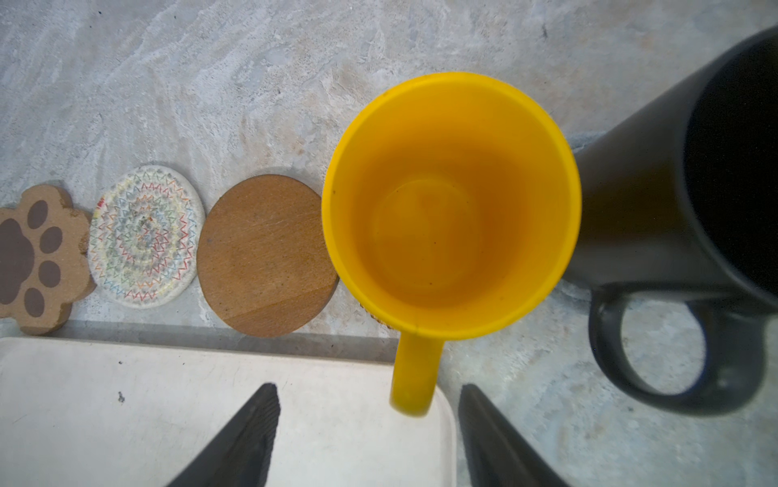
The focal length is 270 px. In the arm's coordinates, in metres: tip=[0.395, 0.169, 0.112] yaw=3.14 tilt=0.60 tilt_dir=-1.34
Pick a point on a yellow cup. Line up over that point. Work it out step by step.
Yellow cup: pixel (452, 197)
Where the gripper would land: (387, 338)
Error right in the image ≈ 0.044 m
Error up in the image ≈ 0.086 m
Image right, in the arm's axes = (cos(yaw), sin(yaw)) = (cos(3.14), sin(3.14)) = (-1.000, 0.002)
Image up, in the arm's axes = (-sin(yaw), cos(yaw)) = (-0.002, -1.000)
Move = error right · image right + error up · image up = 0.044 · (-1.000, 0.002) + 0.086 · (-0.002, -1.000) = (-0.044, -0.086) m
Goal = tip + move = (0.395, 0.169) + (-0.044, -0.086) = (0.351, 0.083) m
Distance to move = √((-0.044)² + (-0.086)²) = 0.097 m
Lined up already (within 0.02 m)? 0.097 ≥ 0.02, so no
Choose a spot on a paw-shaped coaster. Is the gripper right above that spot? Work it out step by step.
Paw-shaped coaster: pixel (44, 230)
Where the gripper would land: (387, 338)
Error right in the image ≈ -0.289 m
Error up in the image ≈ 0.079 m
Image right, in the arm's axes = (cos(yaw), sin(yaw)) = (cos(3.14), sin(3.14)) = (-1.000, 0.002)
Image up, in the arm's axes = (-sin(yaw), cos(yaw)) = (-0.002, -1.000)
Move = error right · image right + error up · image up = -0.289 · (-1.000, 0.002) + 0.079 · (-0.002, -1.000) = (0.289, -0.080) m
Goal = tip + move = (0.395, 0.169) + (0.289, -0.080) = (0.684, 0.089) m
Distance to move = √(0.289² + (-0.080)²) = 0.300 m
Lined up (within 0.02 m)? 0.300 ≥ 0.02, so no
